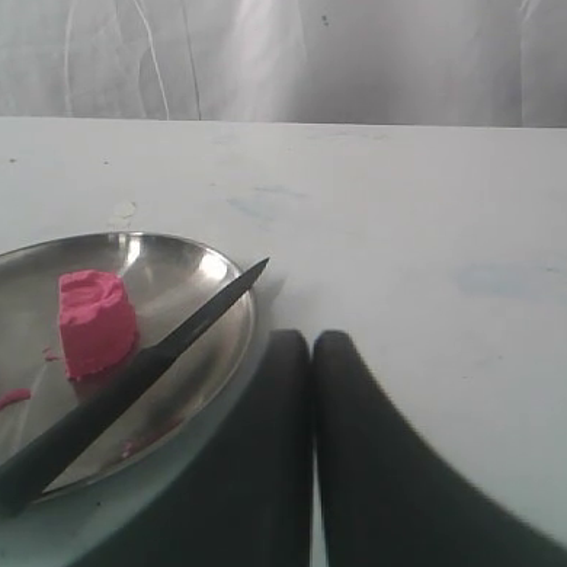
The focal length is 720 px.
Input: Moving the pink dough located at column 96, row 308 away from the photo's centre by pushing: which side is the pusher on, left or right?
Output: right
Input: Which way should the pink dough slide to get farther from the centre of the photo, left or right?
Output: left
